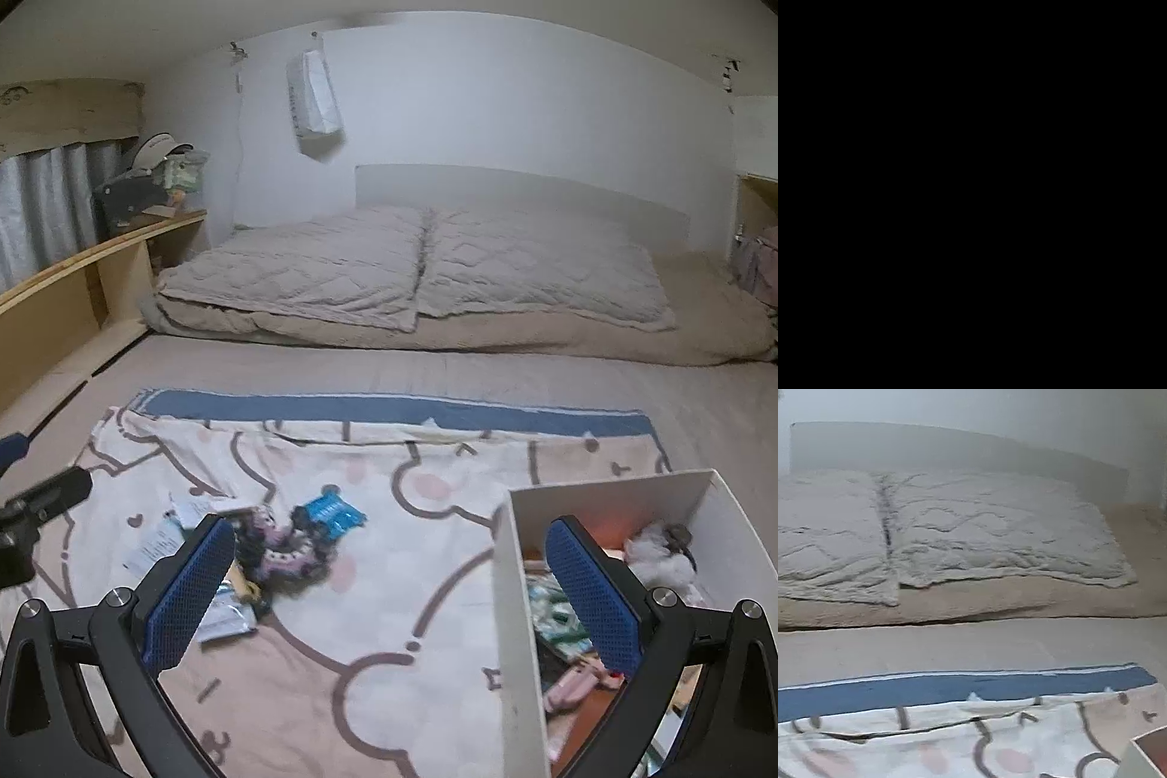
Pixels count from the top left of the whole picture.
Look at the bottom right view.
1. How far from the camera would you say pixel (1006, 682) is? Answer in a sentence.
It's 634 millimetres away.
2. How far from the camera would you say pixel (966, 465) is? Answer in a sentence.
It's 1224 millimetres away.
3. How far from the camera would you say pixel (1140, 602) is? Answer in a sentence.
It's 1072 millimetres away.
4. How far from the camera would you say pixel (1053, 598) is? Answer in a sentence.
It's 966 millimetres away.
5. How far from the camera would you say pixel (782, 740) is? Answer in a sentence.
It's 405 millimetres away.
